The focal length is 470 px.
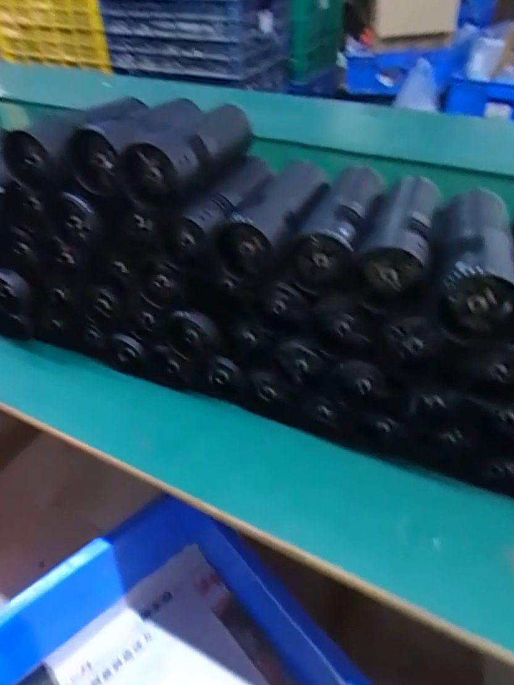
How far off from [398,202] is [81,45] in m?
2.217

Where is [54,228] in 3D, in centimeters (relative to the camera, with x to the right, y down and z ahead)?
(-20.3, -11.5, 47.0)

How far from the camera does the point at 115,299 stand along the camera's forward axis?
0.493m

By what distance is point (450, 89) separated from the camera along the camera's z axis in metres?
1.882

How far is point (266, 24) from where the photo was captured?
2028mm

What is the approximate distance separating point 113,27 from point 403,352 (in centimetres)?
223.7

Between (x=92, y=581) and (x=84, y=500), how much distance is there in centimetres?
66.3

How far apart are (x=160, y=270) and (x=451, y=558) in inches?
13.85

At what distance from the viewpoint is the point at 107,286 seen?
0.486m

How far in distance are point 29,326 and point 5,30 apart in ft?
7.851

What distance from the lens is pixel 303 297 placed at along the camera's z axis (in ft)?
1.297

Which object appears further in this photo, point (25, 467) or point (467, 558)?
point (25, 467)

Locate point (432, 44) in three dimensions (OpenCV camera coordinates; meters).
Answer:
(0.751, -1.279, 2.016)

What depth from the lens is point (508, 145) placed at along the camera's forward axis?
1.416 meters

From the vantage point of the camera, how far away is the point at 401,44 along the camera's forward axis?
78.54 inches

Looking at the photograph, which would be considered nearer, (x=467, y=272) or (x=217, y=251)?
(x=467, y=272)

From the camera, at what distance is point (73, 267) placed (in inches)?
19.34

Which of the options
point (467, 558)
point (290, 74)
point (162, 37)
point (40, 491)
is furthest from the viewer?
point (290, 74)

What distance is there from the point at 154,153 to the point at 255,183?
12.0 cm

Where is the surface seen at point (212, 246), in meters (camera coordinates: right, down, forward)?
(-0.039, -0.084, 0.409)

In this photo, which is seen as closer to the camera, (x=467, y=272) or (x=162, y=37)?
(x=467, y=272)

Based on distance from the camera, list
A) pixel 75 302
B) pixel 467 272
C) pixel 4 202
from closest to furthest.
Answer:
pixel 467 272, pixel 4 202, pixel 75 302

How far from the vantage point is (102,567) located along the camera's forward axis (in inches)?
25.01
